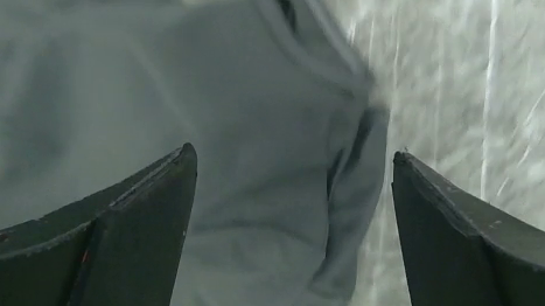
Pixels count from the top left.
How far should the end effector advance along its axis to be level with the grey cloth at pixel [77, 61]? I need it in m. A rough figure will do. Number only. 0.09
If I wanted my jaws lined up with the grey cloth, how far would I slide sideways? I need it in m. A rough figure will do. Number only. Positive means right. -0.12
